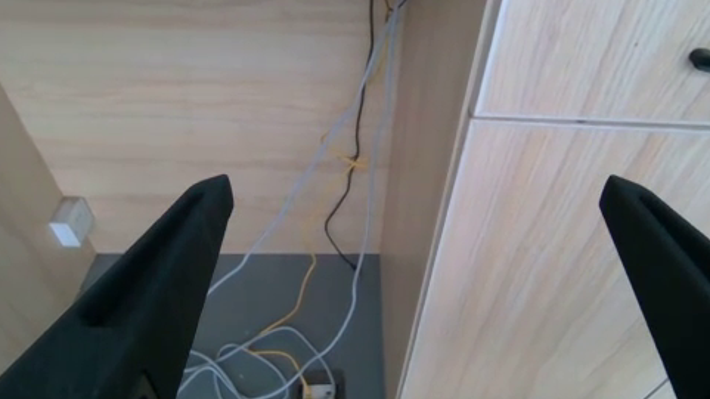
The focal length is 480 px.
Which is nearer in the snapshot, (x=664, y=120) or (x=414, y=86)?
(x=664, y=120)

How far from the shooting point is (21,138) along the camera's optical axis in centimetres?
102.9

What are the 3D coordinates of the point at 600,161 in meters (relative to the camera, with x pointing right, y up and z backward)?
(0.225, 0.033, -0.448)

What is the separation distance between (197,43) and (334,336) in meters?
0.682

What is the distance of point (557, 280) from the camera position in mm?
579

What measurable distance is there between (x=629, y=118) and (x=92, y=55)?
35.28 inches

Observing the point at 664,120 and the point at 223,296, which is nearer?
the point at 664,120

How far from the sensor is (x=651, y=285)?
108 mm

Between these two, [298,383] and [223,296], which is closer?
[298,383]

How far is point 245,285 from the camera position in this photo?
1.245m

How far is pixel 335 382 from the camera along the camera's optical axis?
109.4 centimetres

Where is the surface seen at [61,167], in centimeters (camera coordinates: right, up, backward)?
(-63.1, 6.6, -112.9)

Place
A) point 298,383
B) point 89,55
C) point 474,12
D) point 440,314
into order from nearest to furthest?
point 474,12, point 440,314, point 89,55, point 298,383

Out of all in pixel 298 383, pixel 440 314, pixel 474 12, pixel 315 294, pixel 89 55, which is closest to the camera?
pixel 474 12

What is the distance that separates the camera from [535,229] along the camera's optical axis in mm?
516

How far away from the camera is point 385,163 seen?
1079 millimetres

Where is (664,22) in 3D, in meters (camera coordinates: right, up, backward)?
(0.226, 0.128, -0.356)

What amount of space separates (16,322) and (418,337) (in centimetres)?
81.7

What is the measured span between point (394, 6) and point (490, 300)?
0.497m

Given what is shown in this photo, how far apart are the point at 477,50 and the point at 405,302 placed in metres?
0.463

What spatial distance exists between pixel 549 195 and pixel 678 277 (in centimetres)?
40.4

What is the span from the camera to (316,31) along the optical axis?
2.915 feet

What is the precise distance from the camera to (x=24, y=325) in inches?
40.78
